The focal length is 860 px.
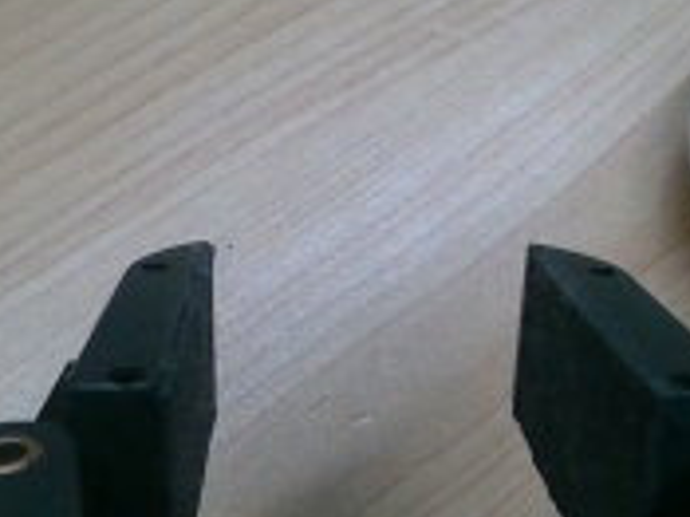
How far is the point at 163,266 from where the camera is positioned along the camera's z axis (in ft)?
0.324

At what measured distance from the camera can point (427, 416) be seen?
139mm

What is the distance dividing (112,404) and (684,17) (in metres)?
0.157

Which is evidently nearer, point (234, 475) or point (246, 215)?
point (234, 475)

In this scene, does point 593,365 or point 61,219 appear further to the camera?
point 61,219

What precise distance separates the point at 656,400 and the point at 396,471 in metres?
0.068

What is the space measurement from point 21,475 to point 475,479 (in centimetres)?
8.5

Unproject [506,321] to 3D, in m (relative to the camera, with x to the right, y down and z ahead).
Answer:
(0.027, 0.011, 0.148)

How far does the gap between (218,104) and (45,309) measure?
0.053 m

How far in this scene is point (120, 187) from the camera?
0.519 ft

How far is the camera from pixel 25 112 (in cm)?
16.6

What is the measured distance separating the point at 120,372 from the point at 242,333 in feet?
0.228

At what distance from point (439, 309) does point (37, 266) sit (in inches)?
2.81

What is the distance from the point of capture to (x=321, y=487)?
133mm

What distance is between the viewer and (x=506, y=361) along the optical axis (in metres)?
0.145

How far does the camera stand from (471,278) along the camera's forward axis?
0.152 metres

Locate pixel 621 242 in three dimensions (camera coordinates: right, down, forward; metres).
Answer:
(0.049, -0.003, 0.157)

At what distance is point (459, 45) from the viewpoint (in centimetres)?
17.8

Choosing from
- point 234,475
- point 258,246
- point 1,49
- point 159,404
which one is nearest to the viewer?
point 159,404

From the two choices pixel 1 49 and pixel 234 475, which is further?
pixel 1 49

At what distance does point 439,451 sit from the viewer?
136 mm

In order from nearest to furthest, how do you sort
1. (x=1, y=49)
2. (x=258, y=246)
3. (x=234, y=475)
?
1. (x=234, y=475)
2. (x=258, y=246)
3. (x=1, y=49)

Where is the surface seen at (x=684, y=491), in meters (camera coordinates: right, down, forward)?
(0.029, 0.020, 0.075)
